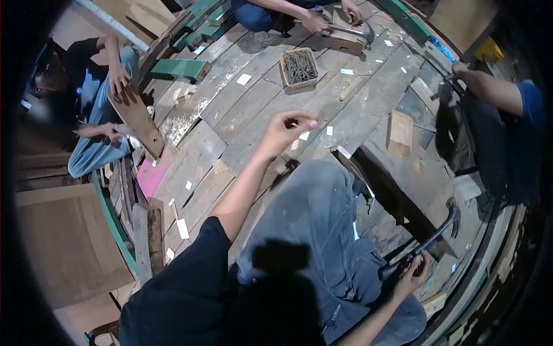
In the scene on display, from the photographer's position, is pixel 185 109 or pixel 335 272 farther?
pixel 185 109

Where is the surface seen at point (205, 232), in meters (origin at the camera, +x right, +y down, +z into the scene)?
(-0.137, 0.111, 0.276)

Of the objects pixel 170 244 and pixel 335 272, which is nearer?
pixel 335 272

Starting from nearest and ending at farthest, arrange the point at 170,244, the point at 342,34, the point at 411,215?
the point at 411,215 < the point at 342,34 < the point at 170,244

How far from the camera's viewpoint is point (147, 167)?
0.714 meters

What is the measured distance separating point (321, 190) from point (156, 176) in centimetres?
78.1

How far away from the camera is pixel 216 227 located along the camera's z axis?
0.305 m

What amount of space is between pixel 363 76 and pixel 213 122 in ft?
2.042

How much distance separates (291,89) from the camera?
0.595 m

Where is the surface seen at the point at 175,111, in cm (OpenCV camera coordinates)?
(-50.9, -27.8, 69.4)

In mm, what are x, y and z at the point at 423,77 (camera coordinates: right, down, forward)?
(646, -422, 528)

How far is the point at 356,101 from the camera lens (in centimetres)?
56.2

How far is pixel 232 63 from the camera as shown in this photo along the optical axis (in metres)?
0.669

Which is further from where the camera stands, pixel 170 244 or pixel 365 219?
pixel 170 244

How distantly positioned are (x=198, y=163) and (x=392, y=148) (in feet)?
2.157

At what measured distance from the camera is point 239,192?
1.096 feet

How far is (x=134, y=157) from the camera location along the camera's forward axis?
0.736 meters

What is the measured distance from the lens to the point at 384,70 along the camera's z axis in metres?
0.560

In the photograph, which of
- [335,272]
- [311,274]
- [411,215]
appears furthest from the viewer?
[411,215]

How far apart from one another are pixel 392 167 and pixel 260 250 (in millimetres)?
377

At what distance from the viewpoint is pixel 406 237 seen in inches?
18.99

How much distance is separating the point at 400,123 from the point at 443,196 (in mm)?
270

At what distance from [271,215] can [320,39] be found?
0.736 metres
